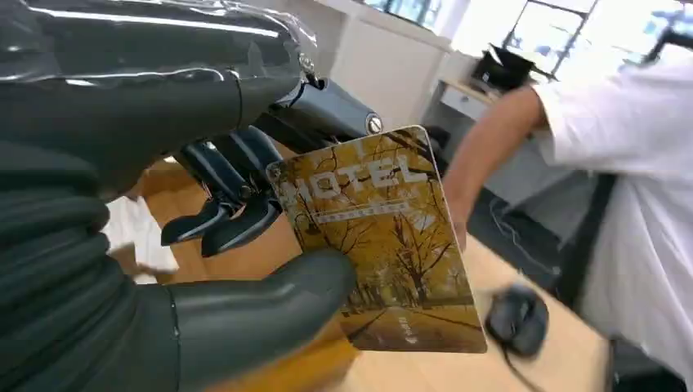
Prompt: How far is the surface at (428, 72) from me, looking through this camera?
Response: Approximately 51.7 centimeters

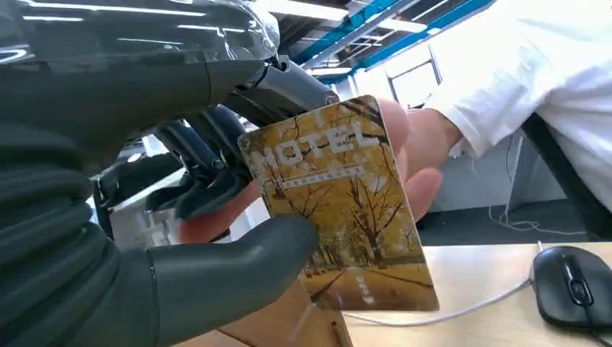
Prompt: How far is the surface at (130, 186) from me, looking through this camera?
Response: Approximately 94.8 centimeters

